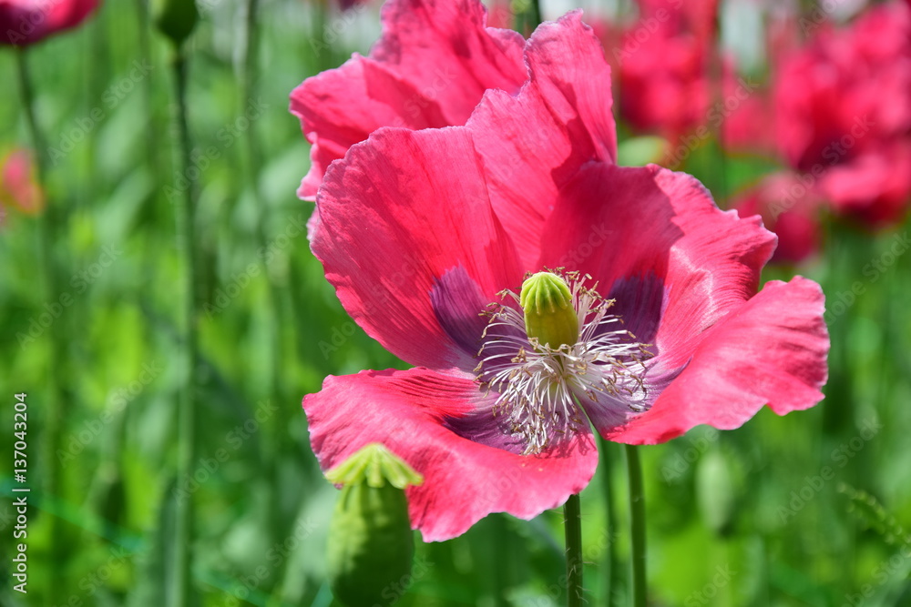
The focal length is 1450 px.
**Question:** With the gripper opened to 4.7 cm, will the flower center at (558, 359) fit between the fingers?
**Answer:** yes

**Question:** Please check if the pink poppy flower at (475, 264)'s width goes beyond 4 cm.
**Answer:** yes

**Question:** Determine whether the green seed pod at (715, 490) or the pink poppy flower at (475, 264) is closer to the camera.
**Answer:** Of the green seed pod at (715, 490) and the pink poppy flower at (475, 264), the lower depth value goes to the pink poppy flower.

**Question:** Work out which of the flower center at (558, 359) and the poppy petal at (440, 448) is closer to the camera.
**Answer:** Comparing how far the flower center at (558, 359) and the poppy petal at (440, 448) are from the camera, the nearer is the poppy petal.

